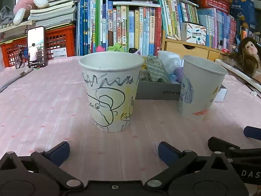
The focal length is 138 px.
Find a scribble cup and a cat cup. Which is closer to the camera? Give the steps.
Scribble cup: at (111, 91), depth ≈ 13.7 cm
Cat cup: at (201, 87), depth ≈ 16.0 cm
Comparison: 13.7 < 16.0
Closer: scribble cup
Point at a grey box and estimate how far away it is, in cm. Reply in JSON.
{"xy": [158, 90], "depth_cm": 22.9}
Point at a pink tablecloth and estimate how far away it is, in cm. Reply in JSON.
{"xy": [32, 108], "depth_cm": 22.1}
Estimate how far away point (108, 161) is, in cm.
14.1
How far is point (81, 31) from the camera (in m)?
0.475
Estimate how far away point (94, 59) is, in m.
0.168
